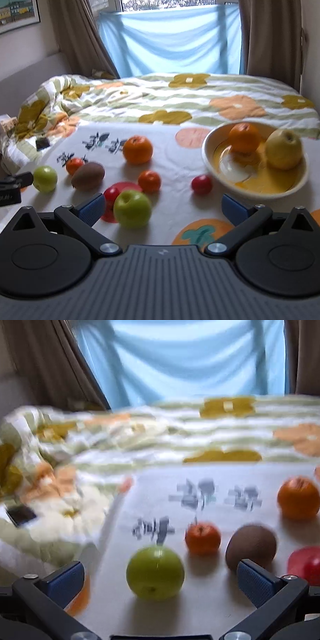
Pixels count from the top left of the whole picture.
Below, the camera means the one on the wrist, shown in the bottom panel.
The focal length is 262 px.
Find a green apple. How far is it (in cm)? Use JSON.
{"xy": [155, 572], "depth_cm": 22.5}
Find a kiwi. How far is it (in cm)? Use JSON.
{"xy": [251, 547], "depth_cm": 24.0}
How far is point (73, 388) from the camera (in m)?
1.579
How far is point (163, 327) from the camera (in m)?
1.333
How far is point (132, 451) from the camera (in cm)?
99.0
